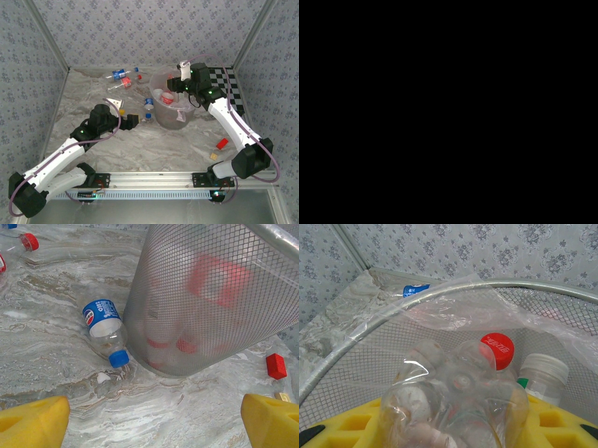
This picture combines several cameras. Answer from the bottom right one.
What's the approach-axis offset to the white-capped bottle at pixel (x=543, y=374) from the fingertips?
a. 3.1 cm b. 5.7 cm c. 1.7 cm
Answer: a
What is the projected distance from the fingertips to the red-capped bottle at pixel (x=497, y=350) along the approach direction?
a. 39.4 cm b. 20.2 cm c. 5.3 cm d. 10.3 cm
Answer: c
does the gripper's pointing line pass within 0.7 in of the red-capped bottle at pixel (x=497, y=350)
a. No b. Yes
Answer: a
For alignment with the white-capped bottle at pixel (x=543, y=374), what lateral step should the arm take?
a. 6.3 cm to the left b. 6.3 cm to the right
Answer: b
